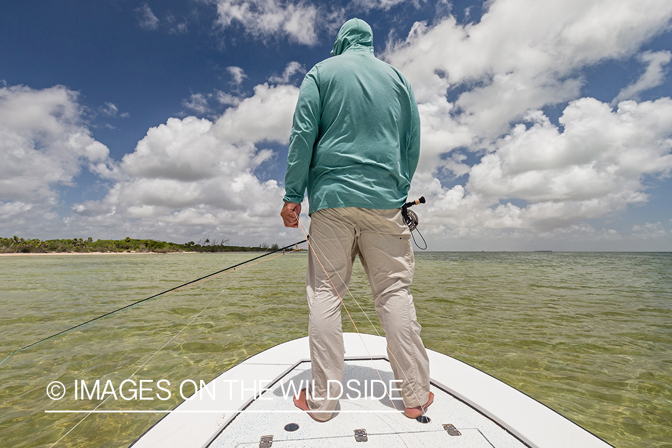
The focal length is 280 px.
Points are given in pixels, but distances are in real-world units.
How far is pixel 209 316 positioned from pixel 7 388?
99.7 inches

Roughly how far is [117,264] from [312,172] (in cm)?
2425

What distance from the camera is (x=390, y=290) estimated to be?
1581 millimetres

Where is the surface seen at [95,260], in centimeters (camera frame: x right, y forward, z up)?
(-2321, 2689, -349)

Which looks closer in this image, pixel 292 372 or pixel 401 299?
pixel 401 299

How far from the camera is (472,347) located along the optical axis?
11.4ft

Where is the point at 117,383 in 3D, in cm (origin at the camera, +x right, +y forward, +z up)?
(-199, 254, -146)

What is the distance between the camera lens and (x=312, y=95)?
1622mm

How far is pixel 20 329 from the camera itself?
412 centimetres

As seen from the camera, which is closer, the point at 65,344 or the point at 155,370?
the point at 155,370

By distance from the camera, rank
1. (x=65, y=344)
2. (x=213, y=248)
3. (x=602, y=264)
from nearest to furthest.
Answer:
(x=65, y=344), (x=602, y=264), (x=213, y=248)

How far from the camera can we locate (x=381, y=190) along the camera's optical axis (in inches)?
61.6

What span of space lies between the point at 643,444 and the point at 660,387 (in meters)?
1.20

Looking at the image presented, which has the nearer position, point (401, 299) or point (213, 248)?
point (401, 299)

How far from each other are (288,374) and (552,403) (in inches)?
83.8

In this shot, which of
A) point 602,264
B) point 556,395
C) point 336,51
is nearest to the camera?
point 336,51

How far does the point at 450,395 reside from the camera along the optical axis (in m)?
1.66

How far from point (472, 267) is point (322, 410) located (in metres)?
21.6

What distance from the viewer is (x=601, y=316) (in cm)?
516

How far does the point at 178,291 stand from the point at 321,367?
300 inches

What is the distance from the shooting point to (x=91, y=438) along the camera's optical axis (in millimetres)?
1847

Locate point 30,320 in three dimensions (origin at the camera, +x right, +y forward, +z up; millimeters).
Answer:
(-5003, 4570, -1581)

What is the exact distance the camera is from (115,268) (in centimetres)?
1642
